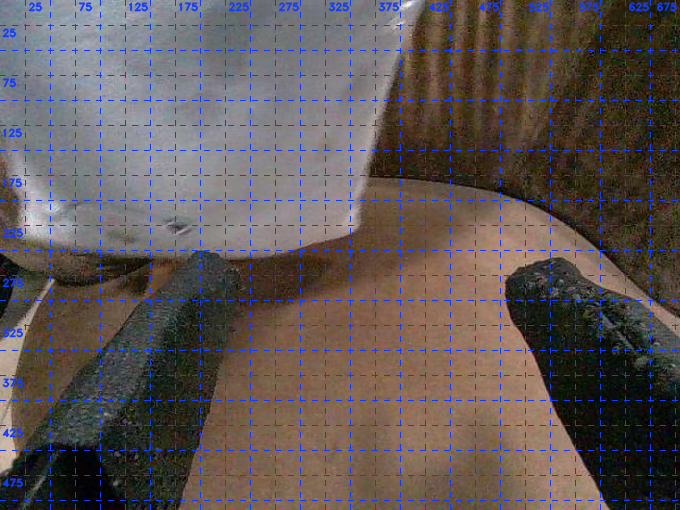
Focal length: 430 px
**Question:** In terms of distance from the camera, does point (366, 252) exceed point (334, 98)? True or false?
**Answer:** True

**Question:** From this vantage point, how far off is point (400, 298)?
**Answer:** 44.2 cm

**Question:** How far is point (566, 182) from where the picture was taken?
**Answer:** 53.8 cm

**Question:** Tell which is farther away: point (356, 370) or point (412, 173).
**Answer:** Point (412, 173)

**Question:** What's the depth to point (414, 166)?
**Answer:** 59.9 cm

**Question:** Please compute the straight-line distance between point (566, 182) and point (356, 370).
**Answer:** 36.4 cm

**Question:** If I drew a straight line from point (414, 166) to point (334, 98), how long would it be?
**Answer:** 36.7 cm

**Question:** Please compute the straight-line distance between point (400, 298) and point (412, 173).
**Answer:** 23.3 cm

